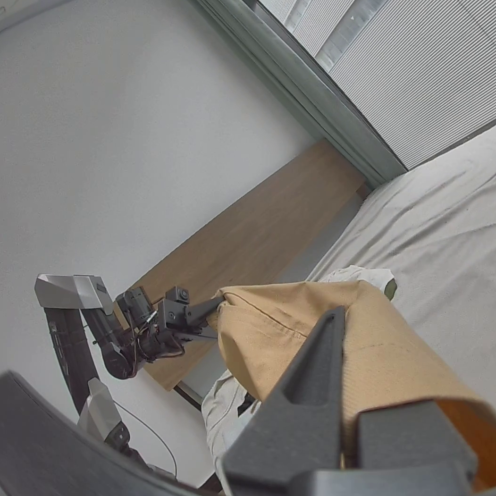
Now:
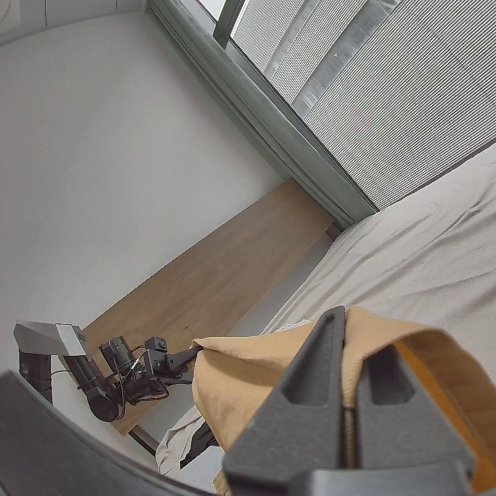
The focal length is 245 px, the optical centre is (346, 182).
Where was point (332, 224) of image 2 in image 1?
[364, 183]
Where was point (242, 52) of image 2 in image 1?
[271, 14]
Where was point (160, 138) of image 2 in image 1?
[194, 101]
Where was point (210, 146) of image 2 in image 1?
[243, 108]
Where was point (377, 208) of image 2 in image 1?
[407, 167]
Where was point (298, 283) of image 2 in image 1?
[333, 238]
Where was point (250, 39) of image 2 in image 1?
[276, 1]
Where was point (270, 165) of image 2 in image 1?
[301, 126]
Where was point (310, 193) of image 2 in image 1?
[342, 153]
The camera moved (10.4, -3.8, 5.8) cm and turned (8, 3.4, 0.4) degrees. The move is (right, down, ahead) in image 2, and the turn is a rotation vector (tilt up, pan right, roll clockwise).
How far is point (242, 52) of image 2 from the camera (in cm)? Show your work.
Match in image 1: (271, 14)
Lens distortion: too large to triangulate
Depth by eye ≈ 151.3 cm
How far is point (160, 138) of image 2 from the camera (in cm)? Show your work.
Match in image 1: (194, 101)
Lens distortion: too large to triangulate
Depth by eye ≈ 118.7 cm
